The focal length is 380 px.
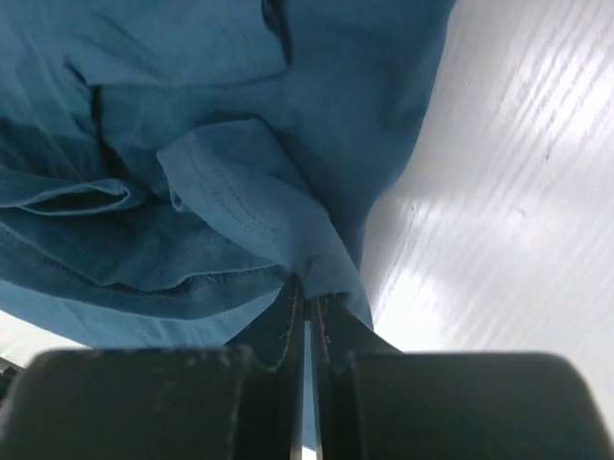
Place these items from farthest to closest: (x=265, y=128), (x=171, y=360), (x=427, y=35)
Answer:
1. (x=265, y=128)
2. (x=427, y=35)
3. (x=171, y=360)

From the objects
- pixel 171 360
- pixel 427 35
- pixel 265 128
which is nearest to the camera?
pixel 171 360

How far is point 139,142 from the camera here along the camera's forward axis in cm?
17.7

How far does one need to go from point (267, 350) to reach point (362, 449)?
4.8 cm

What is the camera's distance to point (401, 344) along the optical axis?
8.60 inches

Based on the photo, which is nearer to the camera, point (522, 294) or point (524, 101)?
point (524, 101)

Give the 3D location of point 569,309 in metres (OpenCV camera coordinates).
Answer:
(0.121, 0.037, 0.174)

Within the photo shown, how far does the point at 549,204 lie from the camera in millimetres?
152

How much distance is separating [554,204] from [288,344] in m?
0.13

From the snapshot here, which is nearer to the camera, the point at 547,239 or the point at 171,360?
the point at 171,360

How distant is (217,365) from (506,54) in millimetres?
142

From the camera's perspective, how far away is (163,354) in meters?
0.03

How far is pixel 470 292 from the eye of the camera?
0.610ft

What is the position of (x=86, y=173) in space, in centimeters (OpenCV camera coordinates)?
(-11.0, -2.9, 19.1)

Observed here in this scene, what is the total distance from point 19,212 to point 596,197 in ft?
0.86

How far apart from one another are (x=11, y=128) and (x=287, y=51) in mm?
150

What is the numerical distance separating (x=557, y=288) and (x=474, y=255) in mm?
40

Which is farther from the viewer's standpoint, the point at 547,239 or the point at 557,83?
the point at 547,239

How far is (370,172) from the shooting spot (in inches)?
5.93

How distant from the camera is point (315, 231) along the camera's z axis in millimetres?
143

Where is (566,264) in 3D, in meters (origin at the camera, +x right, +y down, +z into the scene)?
(0.112, 0.015, 0.163)

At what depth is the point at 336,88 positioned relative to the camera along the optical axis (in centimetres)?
13.9

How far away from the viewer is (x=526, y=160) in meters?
0.15
